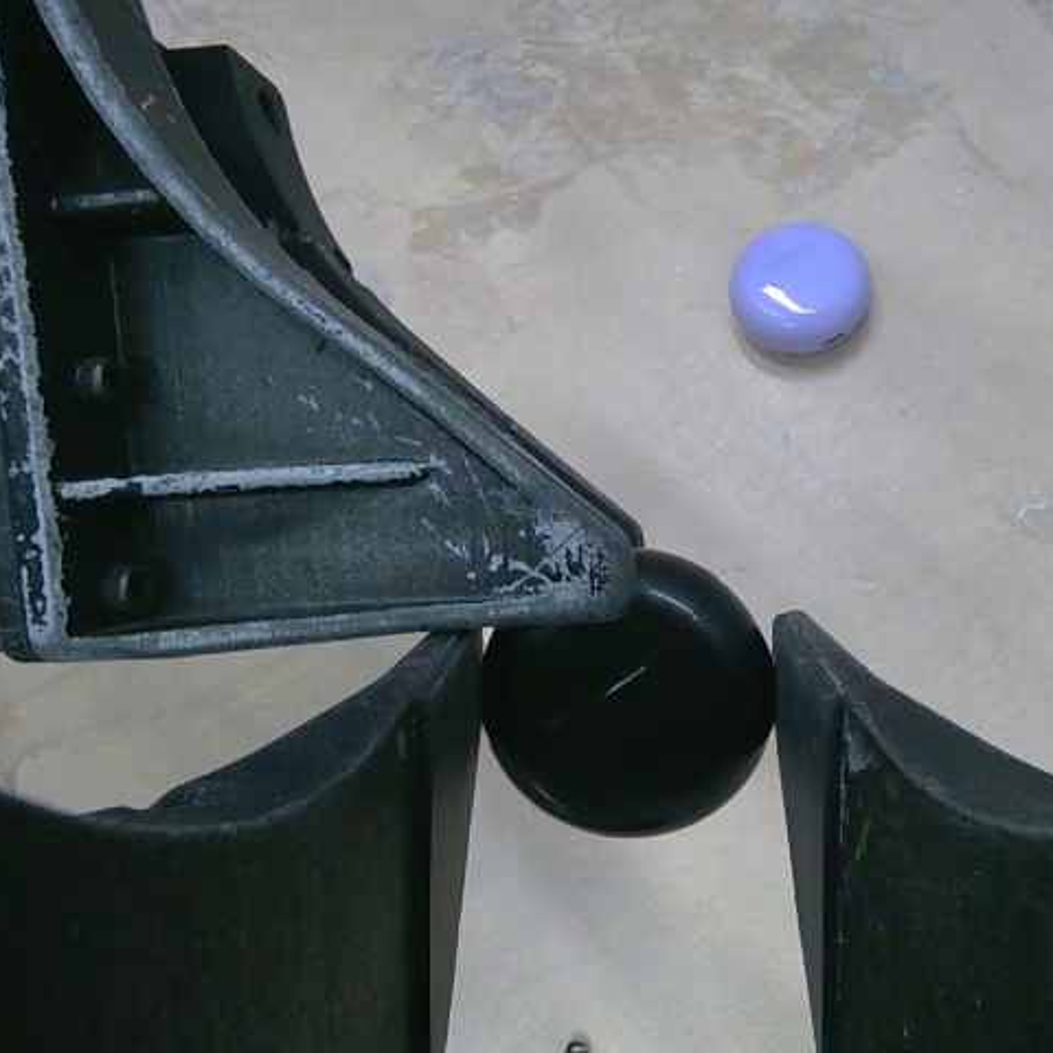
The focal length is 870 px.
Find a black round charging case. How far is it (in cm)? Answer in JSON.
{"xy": [630, 722], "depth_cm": 13.4}
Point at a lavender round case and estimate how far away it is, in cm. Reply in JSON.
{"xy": [804, 286], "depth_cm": 29.9}
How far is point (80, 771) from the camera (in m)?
0.313
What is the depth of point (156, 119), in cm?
11.2
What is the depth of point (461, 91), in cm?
38.7
